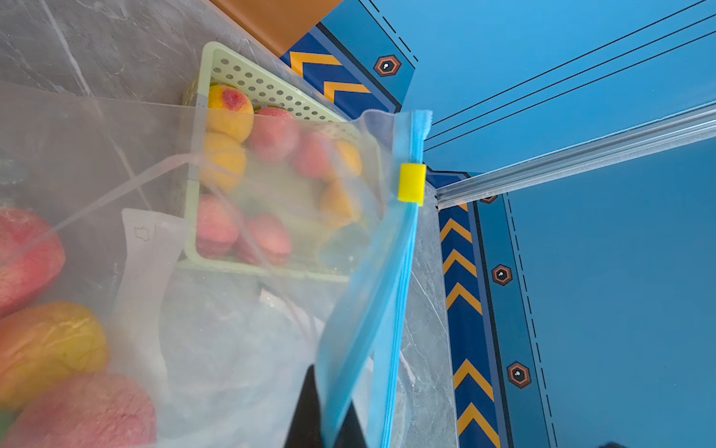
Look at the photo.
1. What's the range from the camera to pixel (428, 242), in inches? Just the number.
30.3
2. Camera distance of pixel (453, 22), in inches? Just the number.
18.7
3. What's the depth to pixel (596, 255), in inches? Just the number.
27.8
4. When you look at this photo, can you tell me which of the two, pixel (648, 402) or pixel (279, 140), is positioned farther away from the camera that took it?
pixel (648, 402)
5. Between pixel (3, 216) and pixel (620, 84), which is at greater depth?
pixel (620, 84)
